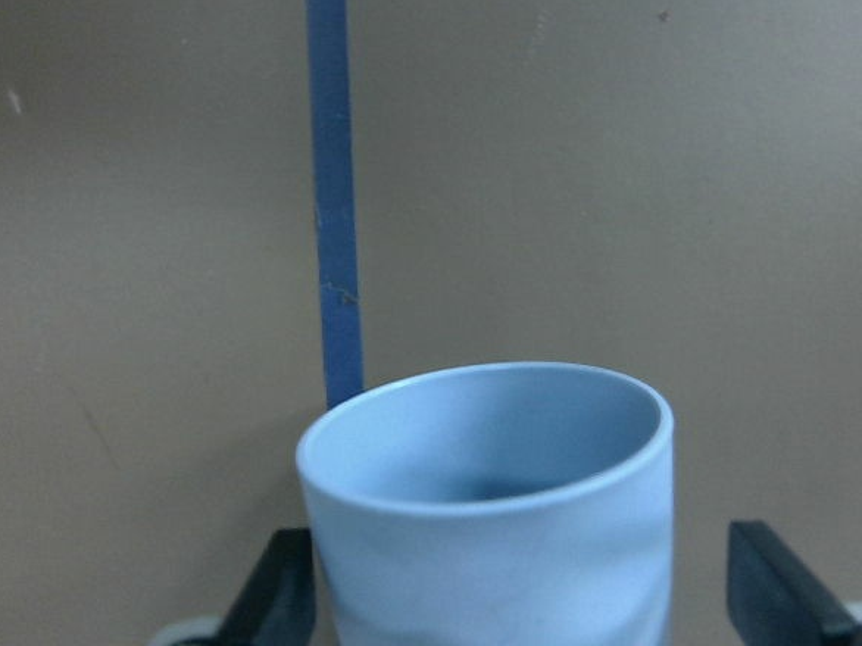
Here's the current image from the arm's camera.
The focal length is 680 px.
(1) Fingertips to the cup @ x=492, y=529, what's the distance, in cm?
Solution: Approx. 4.7 cm.
